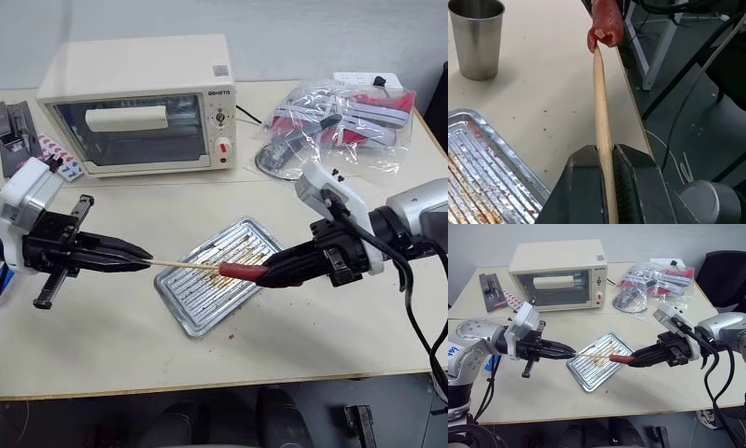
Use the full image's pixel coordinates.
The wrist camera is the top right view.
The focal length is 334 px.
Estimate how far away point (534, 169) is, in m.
0.293
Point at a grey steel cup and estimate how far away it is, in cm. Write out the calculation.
Pixel: (475, 36)
Edges: (454, 37), (500, 37)
Apparent size = 500 - 454 = 46 px
Actual size ≈ 5.0 cm
Depth = focal length * actual size / apparent size = 334 * 5.0 / 46 = 36.3 cm
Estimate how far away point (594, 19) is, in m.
0.172
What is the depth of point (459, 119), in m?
0.323
